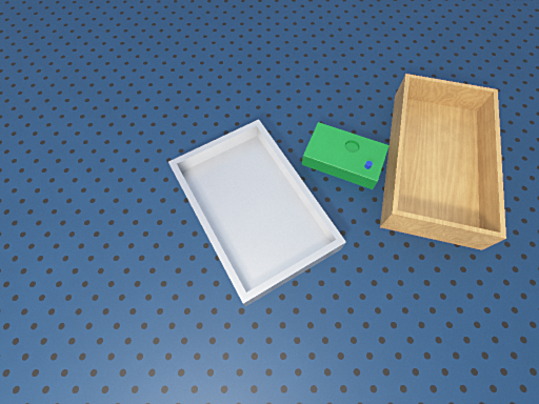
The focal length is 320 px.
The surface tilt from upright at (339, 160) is 89 deg.
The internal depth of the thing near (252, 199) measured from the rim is 23 millimeters.
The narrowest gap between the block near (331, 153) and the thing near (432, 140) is 6 millimeters.
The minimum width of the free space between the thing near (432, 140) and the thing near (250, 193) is 61 millimeters.
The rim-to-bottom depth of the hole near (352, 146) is 6 millimeters.
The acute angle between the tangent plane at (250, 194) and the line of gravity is 90 deg.
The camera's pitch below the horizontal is 65 deg.
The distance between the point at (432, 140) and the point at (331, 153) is 158 millimeters.
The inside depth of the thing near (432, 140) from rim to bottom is 41 millimeters.
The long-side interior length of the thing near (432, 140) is 215 millimeters.
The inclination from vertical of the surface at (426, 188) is 90 deg.
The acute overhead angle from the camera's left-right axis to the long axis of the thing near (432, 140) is 76 deg.
